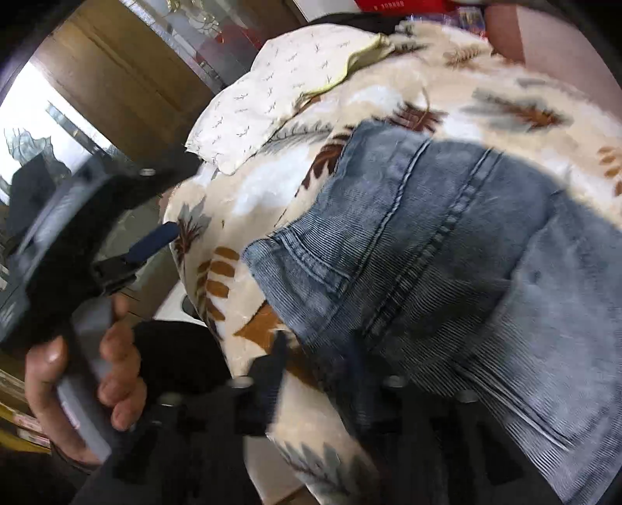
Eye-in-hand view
the spot at <362, 255> distance to camera: 12 centimetres
measured depth of the spot at <388, 311>: 11 centimetres
lens-to-spot at <269, 390> distance: 8 centimetres
the spot at <391, 296> distance from lens: 11 centimetres
depth reading for the spot at <432, 404>: 6 centimetres
Distance (the spot at <271, 115>, the spot at <388, 311>): 25 centimetres
depth at the spot at <271, 115>: 24 centimetres
depth to the spot at <313, 264>: 14 centimetres
